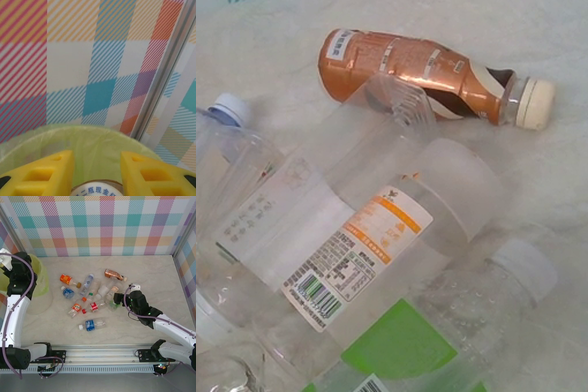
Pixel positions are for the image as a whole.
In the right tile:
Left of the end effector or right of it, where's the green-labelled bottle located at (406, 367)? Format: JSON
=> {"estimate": "right"}
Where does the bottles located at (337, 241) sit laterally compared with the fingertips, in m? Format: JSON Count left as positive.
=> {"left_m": 0.011}
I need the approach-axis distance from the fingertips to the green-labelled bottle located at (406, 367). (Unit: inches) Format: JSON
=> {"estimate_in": 3.1}
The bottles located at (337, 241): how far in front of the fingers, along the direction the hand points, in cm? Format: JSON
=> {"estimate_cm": 14.6}
